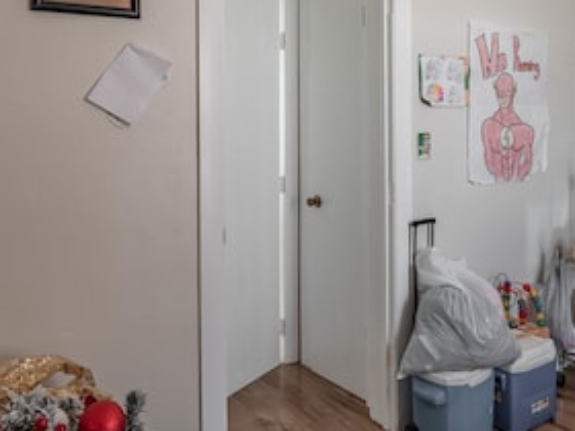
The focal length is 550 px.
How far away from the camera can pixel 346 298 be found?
9.08 feet

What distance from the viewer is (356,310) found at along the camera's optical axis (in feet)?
8.84

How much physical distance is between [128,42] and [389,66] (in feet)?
3.67

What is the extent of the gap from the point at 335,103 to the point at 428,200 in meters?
0.66

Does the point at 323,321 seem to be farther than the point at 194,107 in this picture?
Yes

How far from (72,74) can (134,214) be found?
0.45m

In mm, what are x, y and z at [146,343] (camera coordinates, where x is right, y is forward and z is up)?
(-427, 1797, -379)

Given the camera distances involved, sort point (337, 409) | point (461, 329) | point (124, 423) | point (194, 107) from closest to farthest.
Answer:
point (124, 423) → point (194, 107) → point (461, 329) → point (337, 409)

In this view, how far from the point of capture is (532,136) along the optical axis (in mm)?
2782

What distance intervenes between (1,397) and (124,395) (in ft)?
1.67

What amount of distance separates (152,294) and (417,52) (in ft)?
4.88

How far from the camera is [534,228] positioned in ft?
9.56

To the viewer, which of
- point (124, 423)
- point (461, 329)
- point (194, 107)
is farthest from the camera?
point (461, 329)

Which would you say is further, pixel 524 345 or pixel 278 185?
pixel 278 185

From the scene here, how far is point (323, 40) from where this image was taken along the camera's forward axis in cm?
274

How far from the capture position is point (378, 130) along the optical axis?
2341 millimetres

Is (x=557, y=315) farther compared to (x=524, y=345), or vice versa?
(x=557, y=315)

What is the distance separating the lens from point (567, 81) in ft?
9.59

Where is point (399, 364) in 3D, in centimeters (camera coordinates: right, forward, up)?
(50, 247, -63)

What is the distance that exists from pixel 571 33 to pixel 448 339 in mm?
1920

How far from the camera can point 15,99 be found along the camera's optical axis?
151 cm

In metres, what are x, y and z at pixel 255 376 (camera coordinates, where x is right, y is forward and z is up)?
(-0.16, 3.08, -0.83)

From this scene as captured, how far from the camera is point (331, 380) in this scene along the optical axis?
3.01 meters
